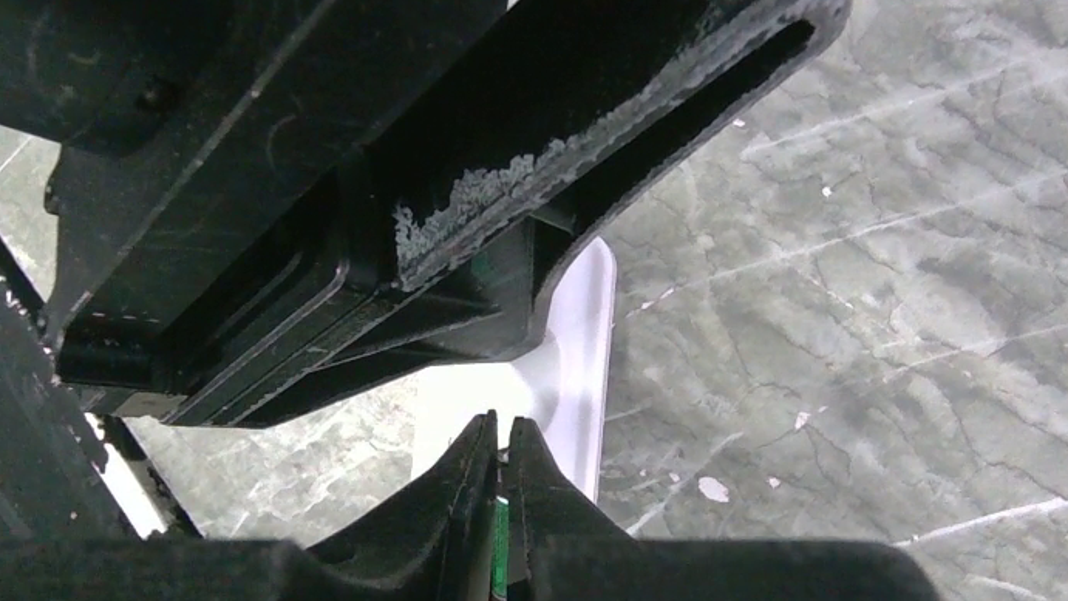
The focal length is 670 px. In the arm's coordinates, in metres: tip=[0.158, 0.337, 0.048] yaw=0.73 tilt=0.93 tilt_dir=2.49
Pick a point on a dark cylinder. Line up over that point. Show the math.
Dark cylinder: at (64, 57)
Where the gripper would land: (541, 420)
Gap right in the picture ≈ -0.009 m
Gap up in the picture ≈ 0.040 m
Picture right, in the arm's axes = (cos(yaw), sin(yaw)) = (cos(0.73), sin(0.73)) = (0.745, 0.667)
Picture up, in the arm's axes = (-sin(yaw), cos(yaw)) = (-0.667, 0.745)
Move = gap right · picture right + gap up · picture up = -0.009 · (0.745, 0.667) + 0.040 · (-0.667, 0.745) = (-0.033, 0.024) m
Goal = tip + move = (0.158, 0.337) + (-0.033, 0.024) = (0.125, 0.361) m
Distance to move = √((-0.033)² + 0.024²) = 0.041 m
Lined up to begin with (within 0.02 m)? 0.041 ≥ 0.02, so no
